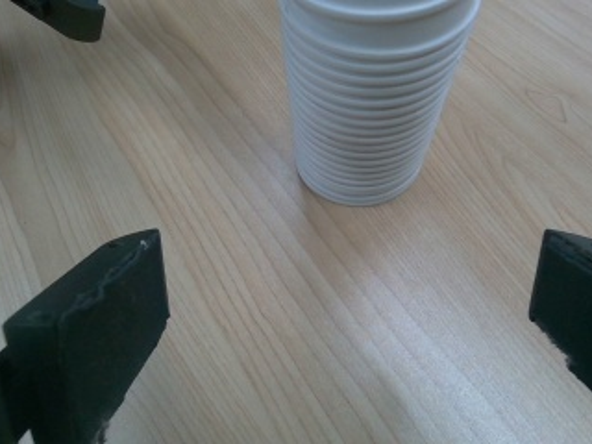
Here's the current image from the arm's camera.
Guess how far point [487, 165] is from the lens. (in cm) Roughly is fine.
22

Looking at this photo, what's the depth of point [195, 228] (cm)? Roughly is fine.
22

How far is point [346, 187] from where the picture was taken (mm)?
199

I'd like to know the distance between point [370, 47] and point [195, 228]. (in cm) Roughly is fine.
13

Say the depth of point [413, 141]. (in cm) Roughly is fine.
18

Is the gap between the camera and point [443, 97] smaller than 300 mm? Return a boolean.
True

